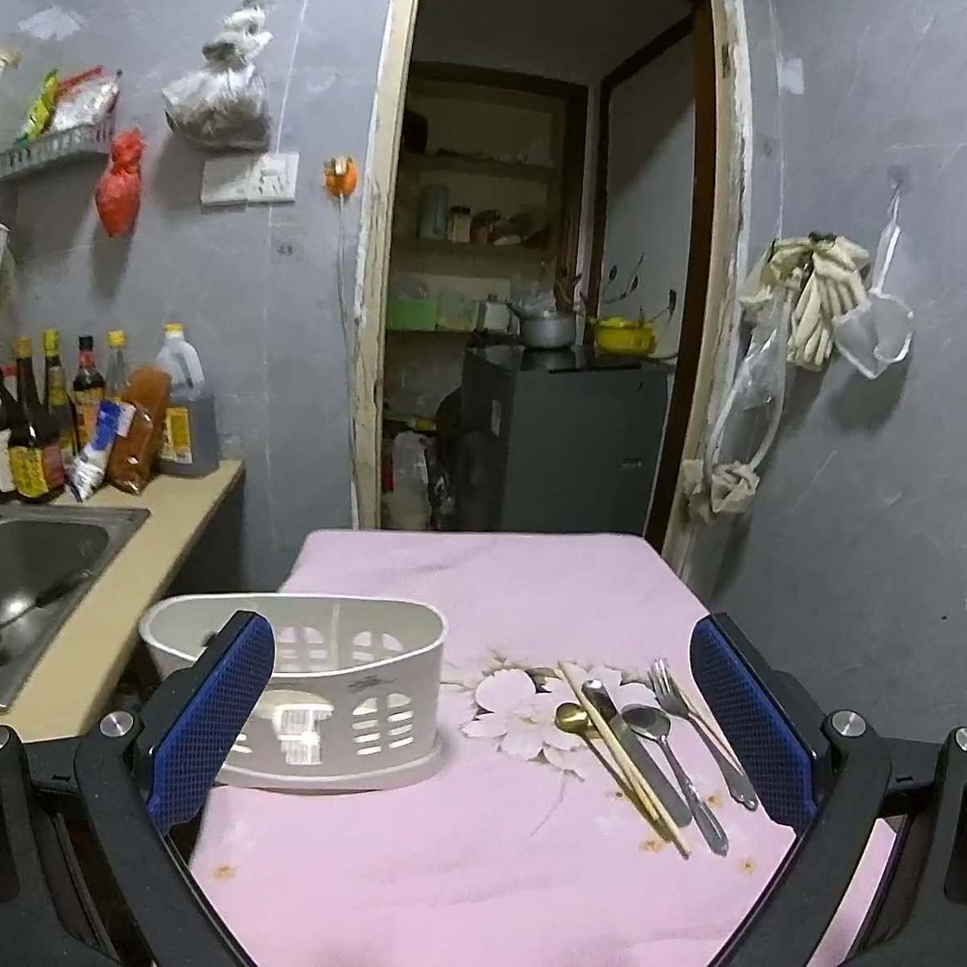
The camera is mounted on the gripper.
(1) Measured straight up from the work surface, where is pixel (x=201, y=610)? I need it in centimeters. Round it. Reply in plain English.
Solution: Relative to the work surface, the height of pixel (x=201, y=610) is 11cm.
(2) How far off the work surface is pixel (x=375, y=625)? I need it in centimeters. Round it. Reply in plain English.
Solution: Pixel (x=375, y=625) is 10cm above the work surface.
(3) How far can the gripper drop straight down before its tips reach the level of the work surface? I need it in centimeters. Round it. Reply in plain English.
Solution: To bring its tips level with the work surface, the hand must descend 23cm.
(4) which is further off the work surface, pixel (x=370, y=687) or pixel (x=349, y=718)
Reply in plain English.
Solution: Of pixel (x=370, y=687) and pixel (x=349, y=718), pixel (x=370, y=687) is higher.
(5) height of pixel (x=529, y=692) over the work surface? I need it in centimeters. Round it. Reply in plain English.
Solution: Relative to the work surface, the height of pixel (x=529, y=692) is 0cm.
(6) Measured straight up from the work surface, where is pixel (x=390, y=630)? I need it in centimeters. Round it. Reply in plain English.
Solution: Relative to the work surface, the height of pixel (x=390, y=630) is 10cm.
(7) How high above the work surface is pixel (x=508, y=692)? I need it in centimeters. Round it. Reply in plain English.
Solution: Pixel (x=508, y=692) is 0cm above the work surface.
